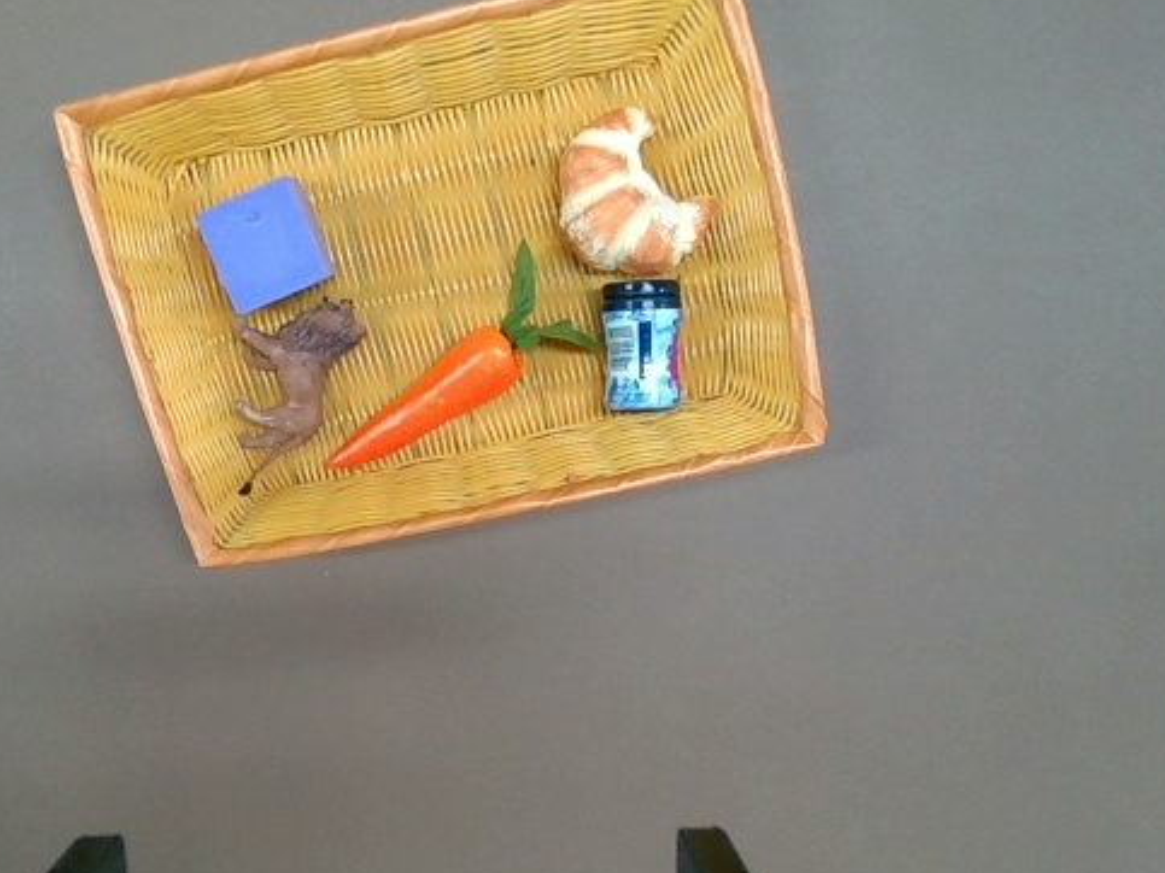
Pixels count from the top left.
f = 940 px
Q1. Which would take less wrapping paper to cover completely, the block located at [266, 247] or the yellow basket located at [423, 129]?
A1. the block

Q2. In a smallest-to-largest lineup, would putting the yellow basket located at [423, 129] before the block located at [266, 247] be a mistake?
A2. yes

